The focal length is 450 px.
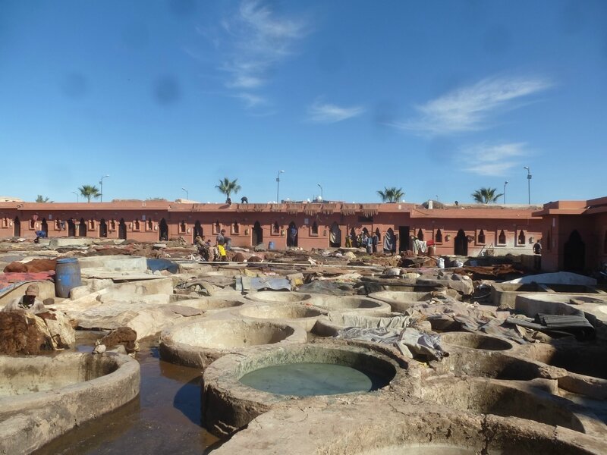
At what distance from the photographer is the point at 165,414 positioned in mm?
5348

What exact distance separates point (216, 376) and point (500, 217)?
26.5m

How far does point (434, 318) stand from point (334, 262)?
13731mm

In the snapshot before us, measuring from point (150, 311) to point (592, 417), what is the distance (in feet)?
25.3

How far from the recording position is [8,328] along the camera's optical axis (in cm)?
699

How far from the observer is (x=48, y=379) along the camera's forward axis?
5.99 meters

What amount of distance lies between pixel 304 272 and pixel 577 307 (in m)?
10.6

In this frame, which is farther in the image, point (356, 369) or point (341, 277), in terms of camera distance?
point (341, 277)

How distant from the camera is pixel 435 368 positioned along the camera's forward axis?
6.04 m

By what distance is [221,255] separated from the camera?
70.3 feet

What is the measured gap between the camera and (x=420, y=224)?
1141 inches

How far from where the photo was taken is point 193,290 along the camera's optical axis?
42.0ft

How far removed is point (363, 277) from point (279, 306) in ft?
19.9

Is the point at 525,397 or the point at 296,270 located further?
the point at 296,270

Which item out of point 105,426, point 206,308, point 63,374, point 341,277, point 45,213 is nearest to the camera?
point 105,426

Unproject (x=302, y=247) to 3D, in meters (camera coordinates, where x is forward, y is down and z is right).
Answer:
(31.50, 1.42, -0.08)

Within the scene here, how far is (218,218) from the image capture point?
109 ft

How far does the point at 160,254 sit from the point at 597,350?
67.1 feet

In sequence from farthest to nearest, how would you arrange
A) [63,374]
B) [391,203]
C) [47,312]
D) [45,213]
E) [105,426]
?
[45,213]
[391,203]
[47,312]
[63,374]
[105,426]

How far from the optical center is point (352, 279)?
16.4 metres

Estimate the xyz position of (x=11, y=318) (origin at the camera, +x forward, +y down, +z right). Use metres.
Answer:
(7.04, 1.44, -4.61)

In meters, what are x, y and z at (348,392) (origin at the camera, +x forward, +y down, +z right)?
(5.43, 2.01, 0.55)

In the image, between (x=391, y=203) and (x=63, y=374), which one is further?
(x=391, y=203)
